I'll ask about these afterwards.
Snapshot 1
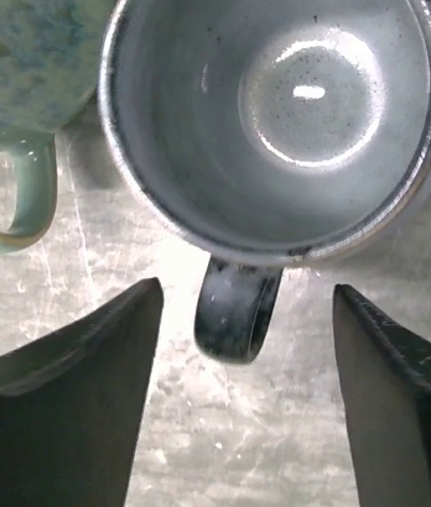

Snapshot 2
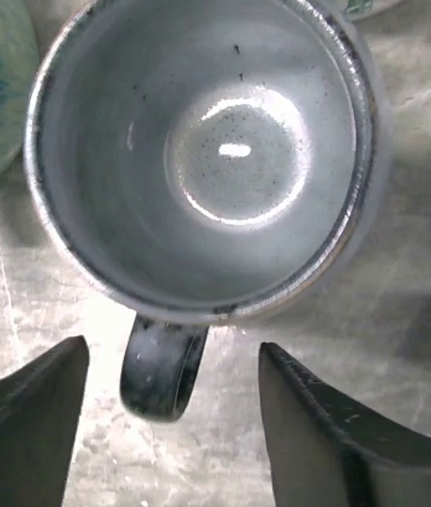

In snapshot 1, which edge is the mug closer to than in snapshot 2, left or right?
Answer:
Right.
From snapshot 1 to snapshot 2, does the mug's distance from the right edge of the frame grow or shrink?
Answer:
Grow.
